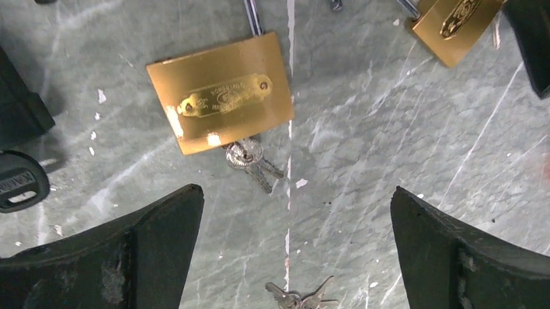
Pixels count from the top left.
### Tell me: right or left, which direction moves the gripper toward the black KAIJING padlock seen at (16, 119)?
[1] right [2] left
[2] left

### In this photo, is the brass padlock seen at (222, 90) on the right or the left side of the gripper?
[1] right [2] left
[2] left

